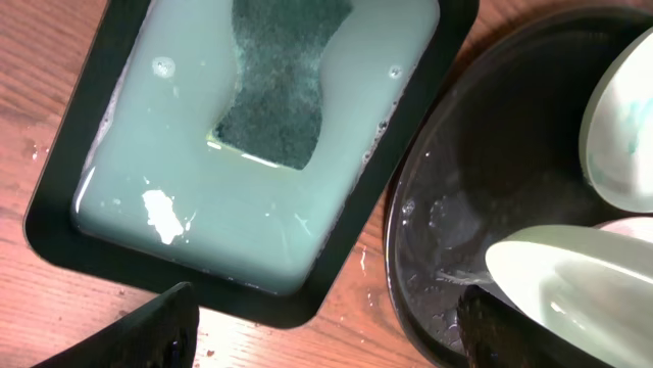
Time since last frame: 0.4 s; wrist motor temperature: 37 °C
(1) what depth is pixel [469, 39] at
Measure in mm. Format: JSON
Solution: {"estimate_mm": 254}
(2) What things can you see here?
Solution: There is a black tub of cloudy water with a dark green sponge in it, and a round black tray holding some pale dishes, all on a wooden table.
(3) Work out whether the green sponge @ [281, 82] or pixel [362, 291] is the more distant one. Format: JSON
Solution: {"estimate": "pixel [362, 291]"}
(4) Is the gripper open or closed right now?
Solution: Open
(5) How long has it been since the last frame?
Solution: It has been 0.4 s since the last frame.
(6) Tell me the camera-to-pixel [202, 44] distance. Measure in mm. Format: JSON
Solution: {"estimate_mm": 211}
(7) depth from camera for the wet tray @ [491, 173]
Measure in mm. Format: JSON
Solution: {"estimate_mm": 287}
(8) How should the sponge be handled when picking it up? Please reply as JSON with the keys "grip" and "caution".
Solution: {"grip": "pinch it gently by its edges", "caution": "it is wet, so let it drip over the tub before moving it"}
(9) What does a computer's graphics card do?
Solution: It produces the images that are shown on the screen.
